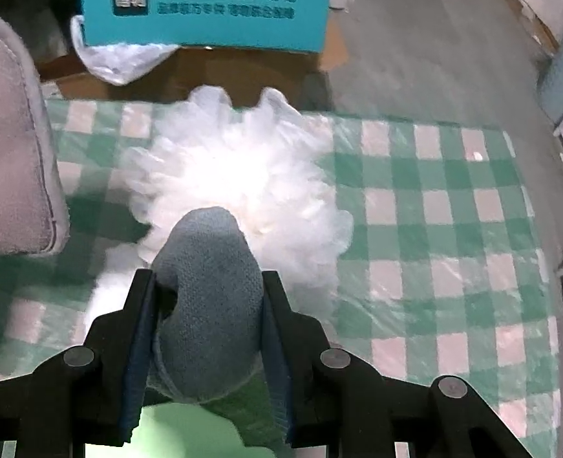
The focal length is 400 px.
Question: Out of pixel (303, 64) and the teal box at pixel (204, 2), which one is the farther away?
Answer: Pixel (303, 64)

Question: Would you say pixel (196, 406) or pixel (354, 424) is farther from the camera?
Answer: Pixel (196, 406)

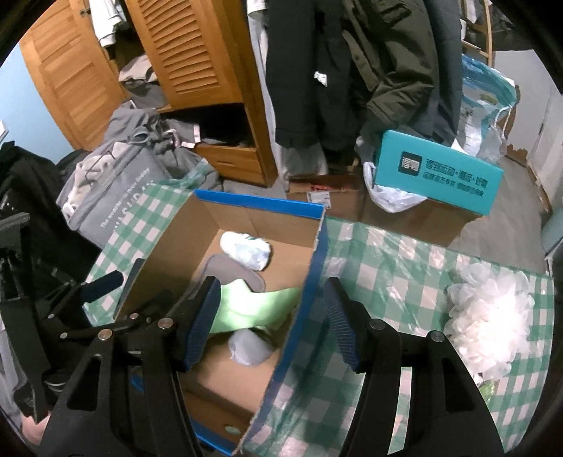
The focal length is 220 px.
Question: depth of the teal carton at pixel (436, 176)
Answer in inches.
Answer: 15.0 inches

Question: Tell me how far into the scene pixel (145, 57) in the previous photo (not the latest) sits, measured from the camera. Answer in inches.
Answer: 19.4 inches

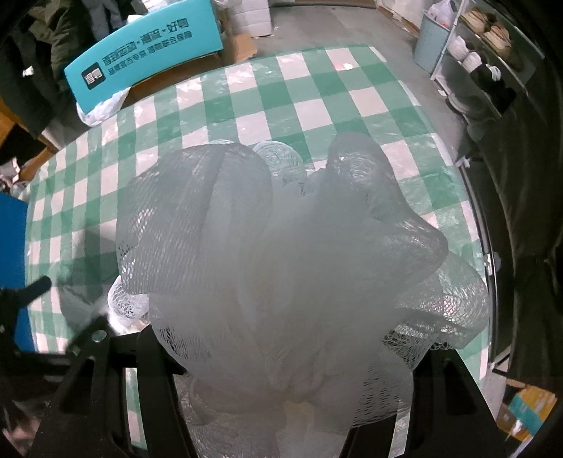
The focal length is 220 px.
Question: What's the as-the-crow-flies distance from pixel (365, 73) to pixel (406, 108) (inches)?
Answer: 2.4 inches

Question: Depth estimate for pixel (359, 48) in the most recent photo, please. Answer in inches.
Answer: 7.6 inches

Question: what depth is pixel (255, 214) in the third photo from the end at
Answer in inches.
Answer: 9.2 inches

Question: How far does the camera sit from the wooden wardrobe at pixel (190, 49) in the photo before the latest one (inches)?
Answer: 19.5 inches

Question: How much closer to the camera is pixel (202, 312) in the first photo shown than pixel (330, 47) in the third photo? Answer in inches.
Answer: 3.4 inches

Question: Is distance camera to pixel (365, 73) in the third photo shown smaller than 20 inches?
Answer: Yes

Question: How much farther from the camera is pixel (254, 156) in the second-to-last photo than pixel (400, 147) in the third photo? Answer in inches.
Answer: 25.8 inches

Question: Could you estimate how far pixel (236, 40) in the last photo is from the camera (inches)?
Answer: 16.6 inches

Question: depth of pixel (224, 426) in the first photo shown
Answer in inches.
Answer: 9.6 inches

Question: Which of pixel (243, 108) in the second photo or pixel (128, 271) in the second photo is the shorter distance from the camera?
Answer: Pixel (128, 271) in the second photo

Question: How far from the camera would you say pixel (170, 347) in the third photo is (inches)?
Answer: 2.6 inches

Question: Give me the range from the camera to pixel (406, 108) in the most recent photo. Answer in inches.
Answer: 6.8 inches

